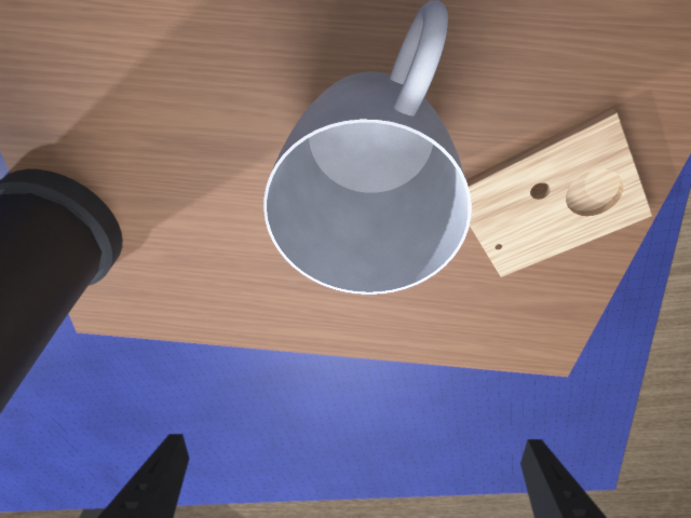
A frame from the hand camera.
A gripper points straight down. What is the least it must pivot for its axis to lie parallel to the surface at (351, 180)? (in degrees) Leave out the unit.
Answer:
90
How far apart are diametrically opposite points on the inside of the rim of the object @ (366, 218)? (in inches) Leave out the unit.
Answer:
3.6
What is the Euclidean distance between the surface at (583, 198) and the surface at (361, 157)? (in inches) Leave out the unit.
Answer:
5.6
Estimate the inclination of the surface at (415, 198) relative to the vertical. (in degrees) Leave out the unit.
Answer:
9
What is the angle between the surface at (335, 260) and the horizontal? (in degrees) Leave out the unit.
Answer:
88
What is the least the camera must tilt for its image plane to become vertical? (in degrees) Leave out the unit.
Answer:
51
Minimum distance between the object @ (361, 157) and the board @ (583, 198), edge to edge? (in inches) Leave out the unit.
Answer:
0.8
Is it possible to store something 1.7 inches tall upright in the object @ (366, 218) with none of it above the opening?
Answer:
Yep.
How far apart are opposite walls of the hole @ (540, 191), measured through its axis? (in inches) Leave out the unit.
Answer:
0.5
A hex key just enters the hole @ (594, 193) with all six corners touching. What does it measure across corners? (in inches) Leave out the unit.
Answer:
1.3
